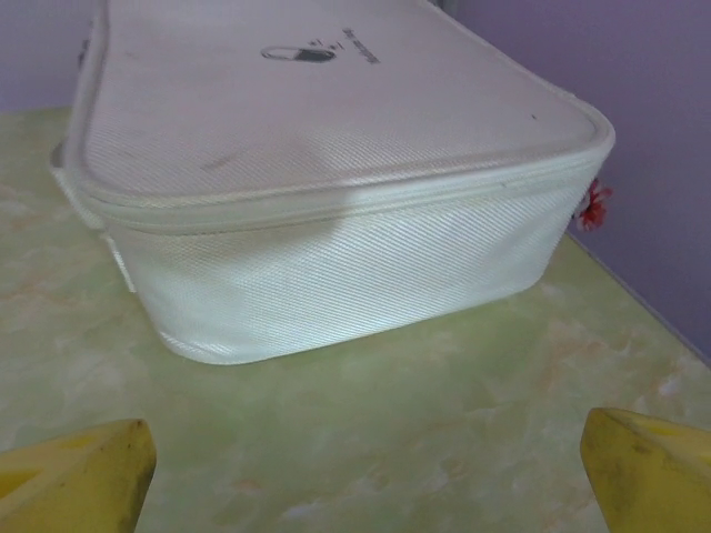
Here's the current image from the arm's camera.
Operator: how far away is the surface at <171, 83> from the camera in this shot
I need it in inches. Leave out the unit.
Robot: 7.6
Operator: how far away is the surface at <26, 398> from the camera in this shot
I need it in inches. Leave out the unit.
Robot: 7.1
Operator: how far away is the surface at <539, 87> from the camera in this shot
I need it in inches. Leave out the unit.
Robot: 8.4
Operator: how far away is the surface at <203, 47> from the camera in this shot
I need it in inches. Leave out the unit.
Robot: 8.9
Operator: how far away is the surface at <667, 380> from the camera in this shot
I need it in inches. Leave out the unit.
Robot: 8.2
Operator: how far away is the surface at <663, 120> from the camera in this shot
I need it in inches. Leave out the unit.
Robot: 10.6
